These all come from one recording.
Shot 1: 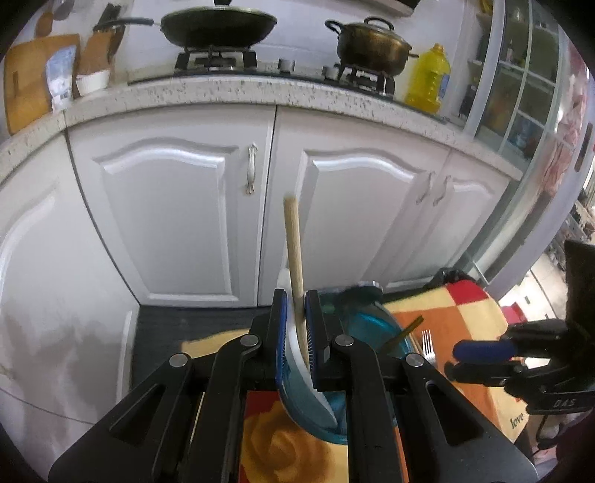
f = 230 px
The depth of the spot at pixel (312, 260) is 666 mm.
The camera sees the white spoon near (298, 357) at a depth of 129 mm.
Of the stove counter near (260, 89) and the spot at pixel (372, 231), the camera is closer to the stove counter near (260, 89).
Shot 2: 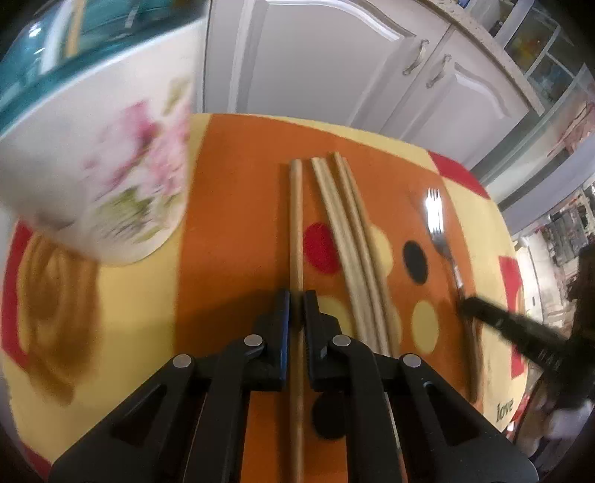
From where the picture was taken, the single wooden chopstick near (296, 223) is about 148 mm away.
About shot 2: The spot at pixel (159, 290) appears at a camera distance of 112 mm.
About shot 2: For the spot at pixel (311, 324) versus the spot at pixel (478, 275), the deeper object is the spot at pixel (478, 275).
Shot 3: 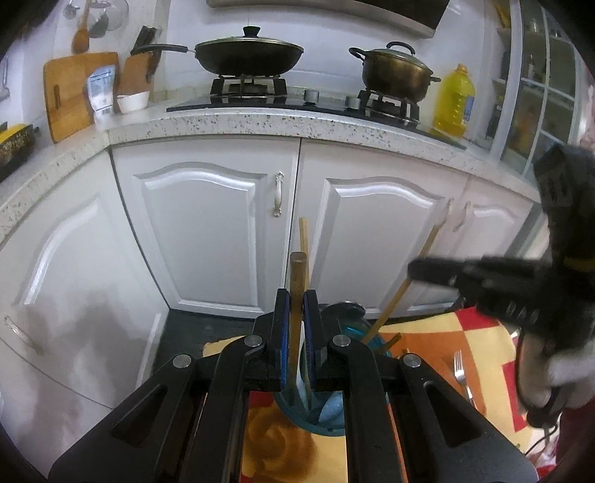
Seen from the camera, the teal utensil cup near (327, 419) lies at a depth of 160 mm.
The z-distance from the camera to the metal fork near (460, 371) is 276 mm.
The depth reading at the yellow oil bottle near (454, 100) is 661 mm.
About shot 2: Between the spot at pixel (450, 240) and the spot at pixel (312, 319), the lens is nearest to the spot at pixel (312, 319).
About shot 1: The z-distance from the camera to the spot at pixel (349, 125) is 390 mm.
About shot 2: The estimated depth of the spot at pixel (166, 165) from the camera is 79 mm.
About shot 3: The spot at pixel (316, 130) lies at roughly 379 mm from the camera.
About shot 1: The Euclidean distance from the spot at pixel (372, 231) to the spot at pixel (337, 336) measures 580 mm.
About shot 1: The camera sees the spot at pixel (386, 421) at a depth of 42 mm.
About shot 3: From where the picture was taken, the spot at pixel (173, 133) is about 362 mm away.
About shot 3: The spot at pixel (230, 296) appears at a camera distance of 742 mm.
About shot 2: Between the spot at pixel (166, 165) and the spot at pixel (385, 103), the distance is 542 mm.
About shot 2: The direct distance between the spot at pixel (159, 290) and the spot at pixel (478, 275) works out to 283 mm.
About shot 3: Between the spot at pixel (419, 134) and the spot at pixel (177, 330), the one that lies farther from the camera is the spot at pixel (177, 330).
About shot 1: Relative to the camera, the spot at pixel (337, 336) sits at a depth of 83 mm.
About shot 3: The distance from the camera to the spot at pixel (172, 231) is 553 mm.
